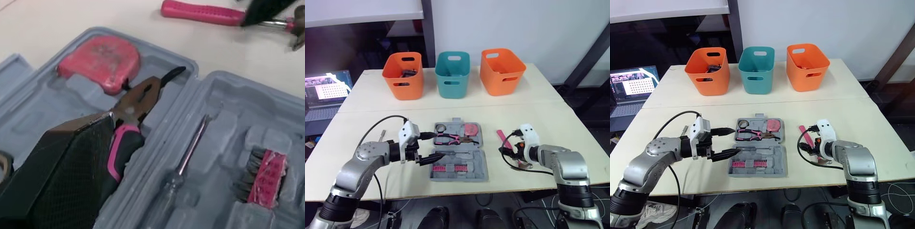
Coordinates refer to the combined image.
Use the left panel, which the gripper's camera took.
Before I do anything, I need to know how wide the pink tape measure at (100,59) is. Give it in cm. 6.2
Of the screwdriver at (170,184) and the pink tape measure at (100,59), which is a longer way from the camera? pink tape measure
